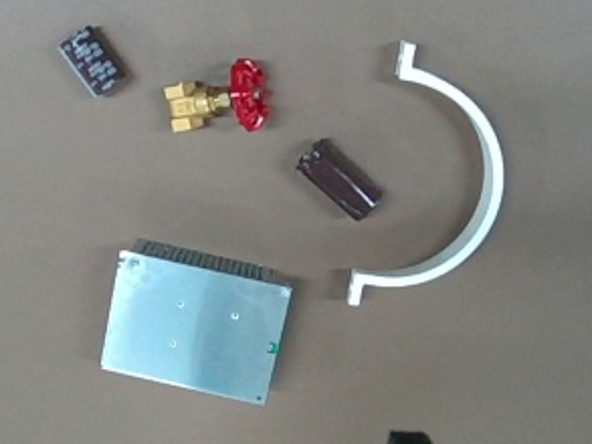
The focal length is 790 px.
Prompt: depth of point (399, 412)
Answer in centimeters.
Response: Maybe 65.1 centimeters.

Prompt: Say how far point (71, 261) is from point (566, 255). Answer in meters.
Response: I'd say 0.382 meters.

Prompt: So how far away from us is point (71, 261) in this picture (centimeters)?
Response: Roughly 61.4 centimeters from the viewpoint.

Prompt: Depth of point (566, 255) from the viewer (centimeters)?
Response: The depth is 62.0 centimeters.

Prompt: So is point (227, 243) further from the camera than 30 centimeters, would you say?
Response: Yes.

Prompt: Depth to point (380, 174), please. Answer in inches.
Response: The camera is 23.6 inches from point (380, 174).

